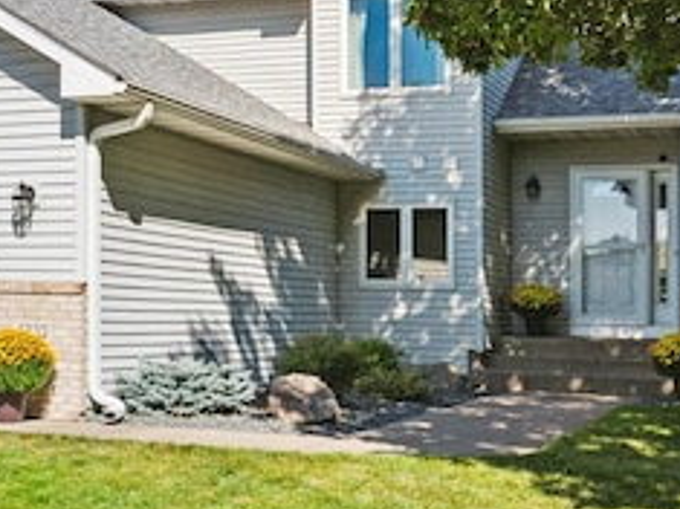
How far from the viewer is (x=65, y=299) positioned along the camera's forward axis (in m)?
10.5

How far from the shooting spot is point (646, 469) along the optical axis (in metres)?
8.86

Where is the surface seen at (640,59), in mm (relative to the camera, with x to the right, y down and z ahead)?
(2526, -1653, 9807)

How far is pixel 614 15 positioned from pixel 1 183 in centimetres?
582

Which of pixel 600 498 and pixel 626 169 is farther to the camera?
pixel 626 169

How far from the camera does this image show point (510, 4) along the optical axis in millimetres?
8543

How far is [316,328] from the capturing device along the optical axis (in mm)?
15387

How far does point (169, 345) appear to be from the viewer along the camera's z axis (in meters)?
12.1

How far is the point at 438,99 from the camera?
1544 cm

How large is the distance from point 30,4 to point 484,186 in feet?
21.3

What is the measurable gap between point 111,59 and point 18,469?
4.90 meters

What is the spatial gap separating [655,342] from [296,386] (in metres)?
5.05

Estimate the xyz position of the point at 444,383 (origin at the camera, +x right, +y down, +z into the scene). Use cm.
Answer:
(134, 168, 1509)

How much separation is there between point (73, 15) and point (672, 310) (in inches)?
339

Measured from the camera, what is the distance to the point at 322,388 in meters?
11.4

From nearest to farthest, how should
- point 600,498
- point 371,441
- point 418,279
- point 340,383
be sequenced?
point 600,498 < point 371,441 < point 340,383 < point 418,279

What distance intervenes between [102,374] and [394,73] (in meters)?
6.80

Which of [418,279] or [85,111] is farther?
[418,279]

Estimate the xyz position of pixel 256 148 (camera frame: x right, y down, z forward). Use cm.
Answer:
(-96, -119, 1280)

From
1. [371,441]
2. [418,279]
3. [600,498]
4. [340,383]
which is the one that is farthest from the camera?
[418,279]

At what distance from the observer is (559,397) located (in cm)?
1397

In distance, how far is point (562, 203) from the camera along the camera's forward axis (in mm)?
16289

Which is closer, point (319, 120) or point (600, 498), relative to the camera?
point (600, 498)
